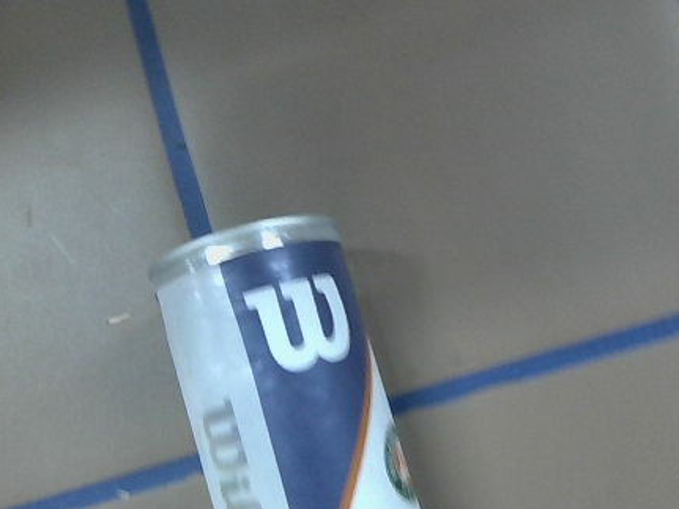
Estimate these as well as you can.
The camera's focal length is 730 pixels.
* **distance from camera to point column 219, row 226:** 13.1 inches
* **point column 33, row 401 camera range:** 12.9 inches
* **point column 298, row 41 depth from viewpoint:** 13.5 inches
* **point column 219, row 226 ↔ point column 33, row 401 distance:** 4.5 inches
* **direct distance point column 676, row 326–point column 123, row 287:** 9.6 inches
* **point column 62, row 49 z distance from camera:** 13.9 inches
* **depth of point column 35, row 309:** 13.2 inches
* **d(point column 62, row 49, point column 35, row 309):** 4.8 inches
